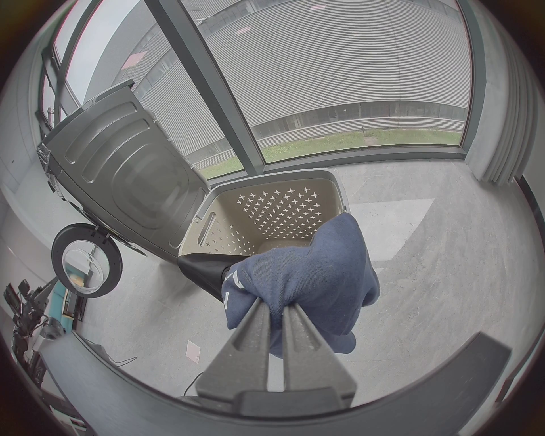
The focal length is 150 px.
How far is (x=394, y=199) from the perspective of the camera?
56.1cm

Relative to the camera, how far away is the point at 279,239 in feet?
2.09

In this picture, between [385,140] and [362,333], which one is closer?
[362,333]

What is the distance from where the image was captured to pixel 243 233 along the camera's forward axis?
22.11 inches

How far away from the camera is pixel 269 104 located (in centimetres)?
66.2

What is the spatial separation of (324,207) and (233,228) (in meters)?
0.32

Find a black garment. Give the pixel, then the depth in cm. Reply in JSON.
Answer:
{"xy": [202, 270], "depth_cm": 28.2}

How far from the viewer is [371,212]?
573mm

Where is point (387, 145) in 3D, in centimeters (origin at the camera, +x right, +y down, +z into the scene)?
(69.7, -44.1, 70.0)

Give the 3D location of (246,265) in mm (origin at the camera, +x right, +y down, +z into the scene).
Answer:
(-19, 34, 100)

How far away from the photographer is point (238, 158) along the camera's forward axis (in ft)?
2.65

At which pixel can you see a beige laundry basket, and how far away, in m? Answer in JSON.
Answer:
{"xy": [272, 187], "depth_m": 0.392}

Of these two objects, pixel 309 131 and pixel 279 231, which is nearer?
pixel 279 231

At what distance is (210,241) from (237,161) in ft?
2.47

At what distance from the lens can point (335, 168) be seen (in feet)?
2.65

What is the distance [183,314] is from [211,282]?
0.57 metres

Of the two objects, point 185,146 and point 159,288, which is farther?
point 185,146

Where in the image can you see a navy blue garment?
(309, 278)

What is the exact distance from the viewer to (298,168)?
0.88 m

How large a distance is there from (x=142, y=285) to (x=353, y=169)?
1637 mm
